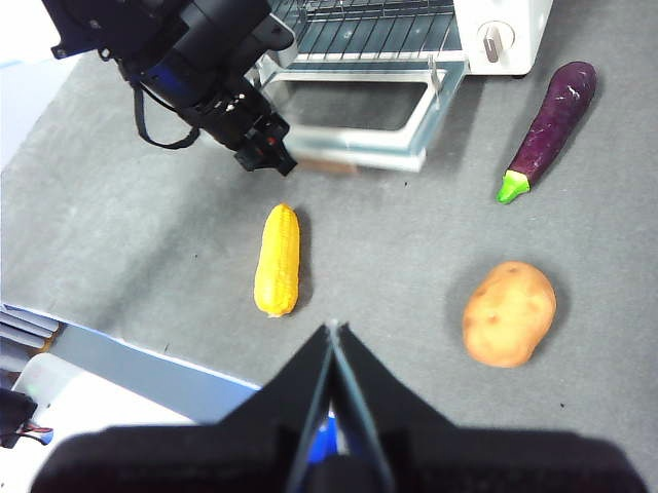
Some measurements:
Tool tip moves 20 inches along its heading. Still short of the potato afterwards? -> No.
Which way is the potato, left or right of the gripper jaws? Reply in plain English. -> Right, that's it.
